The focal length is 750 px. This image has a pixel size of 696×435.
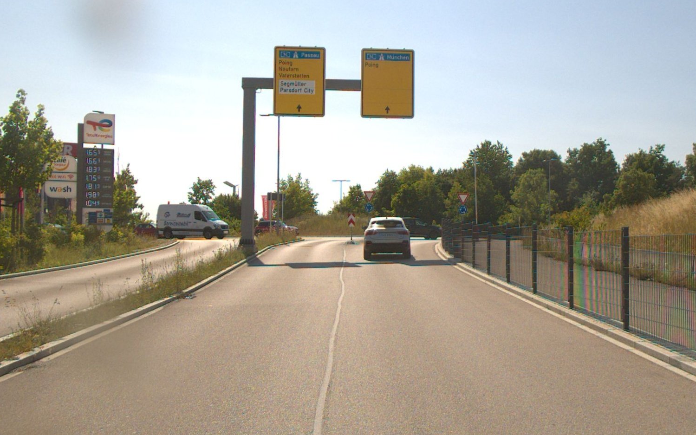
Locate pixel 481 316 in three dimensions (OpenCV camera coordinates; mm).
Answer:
(2166, 1534, 12094)

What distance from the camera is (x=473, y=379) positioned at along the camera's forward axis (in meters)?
7.36

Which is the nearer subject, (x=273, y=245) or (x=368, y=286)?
(x=368, y=286)

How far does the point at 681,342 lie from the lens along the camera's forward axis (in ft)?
29.0

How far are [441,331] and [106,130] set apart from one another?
28741mm

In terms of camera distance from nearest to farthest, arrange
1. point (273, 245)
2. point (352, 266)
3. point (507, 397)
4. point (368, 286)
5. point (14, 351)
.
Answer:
point (507, 397) → point (14, 351) → point (368, 286) → point (352, 266) → point (273, 245)

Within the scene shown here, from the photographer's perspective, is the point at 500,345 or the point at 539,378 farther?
the point at 500,345

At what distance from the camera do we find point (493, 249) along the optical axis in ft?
64.5

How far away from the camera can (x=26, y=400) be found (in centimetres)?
666

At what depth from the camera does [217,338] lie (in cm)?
1021

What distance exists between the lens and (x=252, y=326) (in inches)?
447

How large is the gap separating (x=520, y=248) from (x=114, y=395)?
11.3 m

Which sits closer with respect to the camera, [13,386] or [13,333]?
[13,386]

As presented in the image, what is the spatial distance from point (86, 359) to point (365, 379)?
3.51m

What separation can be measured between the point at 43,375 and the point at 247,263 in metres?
19.6

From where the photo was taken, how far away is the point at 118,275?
21348 mm

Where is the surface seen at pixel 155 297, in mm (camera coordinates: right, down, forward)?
(-3702, 1466, 14621)

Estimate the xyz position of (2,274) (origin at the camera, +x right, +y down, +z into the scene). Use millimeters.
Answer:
(-9354, 1465, 20791)

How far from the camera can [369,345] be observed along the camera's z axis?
30.7 ft

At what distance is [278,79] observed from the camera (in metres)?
33.8

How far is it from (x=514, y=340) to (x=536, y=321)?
1780 millimetres

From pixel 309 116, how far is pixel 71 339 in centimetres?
2476

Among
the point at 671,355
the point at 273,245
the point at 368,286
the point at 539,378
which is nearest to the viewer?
the point at 539,378
